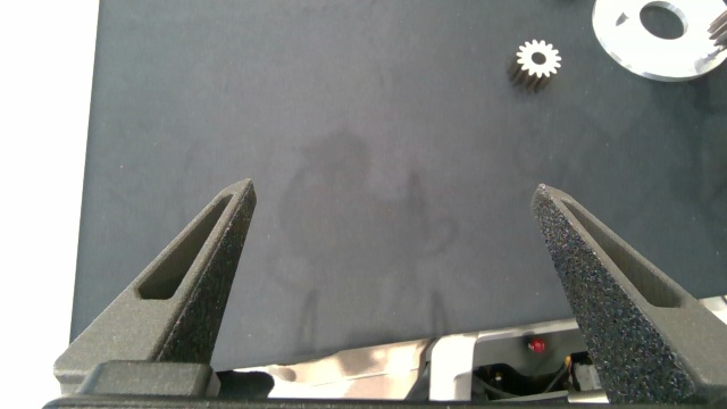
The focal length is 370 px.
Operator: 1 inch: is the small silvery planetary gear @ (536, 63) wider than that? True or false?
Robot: True.
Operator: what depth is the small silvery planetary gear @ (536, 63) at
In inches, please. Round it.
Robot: The depth of the small silvery planetary gear @ (536, 63) is 14 inches.
